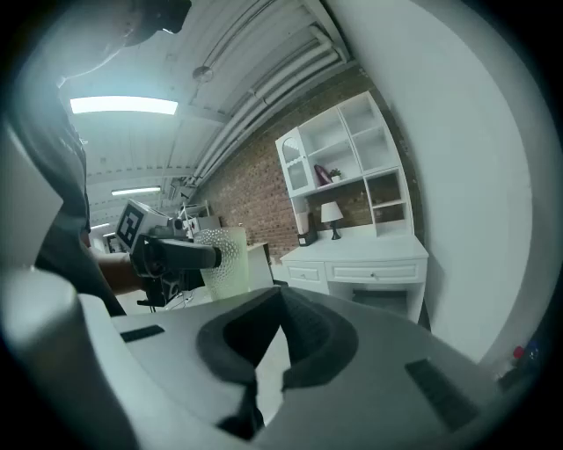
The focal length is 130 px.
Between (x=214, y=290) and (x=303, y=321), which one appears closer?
(x=303, y=321)

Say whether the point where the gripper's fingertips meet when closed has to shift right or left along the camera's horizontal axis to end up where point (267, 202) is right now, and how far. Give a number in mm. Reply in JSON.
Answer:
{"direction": "left", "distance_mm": 198}

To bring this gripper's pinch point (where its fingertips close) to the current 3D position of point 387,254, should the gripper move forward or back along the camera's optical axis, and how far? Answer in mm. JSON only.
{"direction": "forward", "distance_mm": 522}

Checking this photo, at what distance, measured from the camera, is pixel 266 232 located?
2082 mm

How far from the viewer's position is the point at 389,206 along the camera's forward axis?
3.358 feet

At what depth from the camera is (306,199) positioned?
5.098 ft

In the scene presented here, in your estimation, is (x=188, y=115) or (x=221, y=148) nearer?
(x=188, y=115)

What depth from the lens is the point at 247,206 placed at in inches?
88.75

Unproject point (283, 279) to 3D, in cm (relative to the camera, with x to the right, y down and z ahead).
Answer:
(3.2, 90.0, 204.4)

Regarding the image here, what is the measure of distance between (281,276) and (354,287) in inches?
43.83

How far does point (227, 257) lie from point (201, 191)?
13.362ft

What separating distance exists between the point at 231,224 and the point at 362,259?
8.235 feet

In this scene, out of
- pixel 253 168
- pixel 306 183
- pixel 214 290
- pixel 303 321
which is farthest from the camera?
pixel 253 168

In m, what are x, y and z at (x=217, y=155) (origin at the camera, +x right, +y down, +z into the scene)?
(-1.165, -1.242, 2.137)

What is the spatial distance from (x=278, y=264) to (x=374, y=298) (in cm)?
139.6

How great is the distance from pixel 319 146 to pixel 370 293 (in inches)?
66.64

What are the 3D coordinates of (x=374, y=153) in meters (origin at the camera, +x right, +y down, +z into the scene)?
(0.821, -0.620, 0.962)

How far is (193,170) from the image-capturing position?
2915 millimetres

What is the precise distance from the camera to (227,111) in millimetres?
1615

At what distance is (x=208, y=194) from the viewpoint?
3.135 metres

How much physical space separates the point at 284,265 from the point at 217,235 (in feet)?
3.234

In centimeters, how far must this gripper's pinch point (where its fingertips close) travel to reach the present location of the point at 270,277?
220.5

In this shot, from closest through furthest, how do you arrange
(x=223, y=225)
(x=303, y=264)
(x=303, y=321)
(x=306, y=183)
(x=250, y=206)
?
(x=303, y=321) < (x=303, y=264) < (x=306, y=183) < (x=250, y=206) < (x=223, y=225)

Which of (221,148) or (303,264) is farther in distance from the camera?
(221,148)

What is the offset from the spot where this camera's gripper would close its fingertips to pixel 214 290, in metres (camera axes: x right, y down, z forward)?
(-0.081, 0.035, 0.046)

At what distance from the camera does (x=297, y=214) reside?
128.0 cm

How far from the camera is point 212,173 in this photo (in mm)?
2850
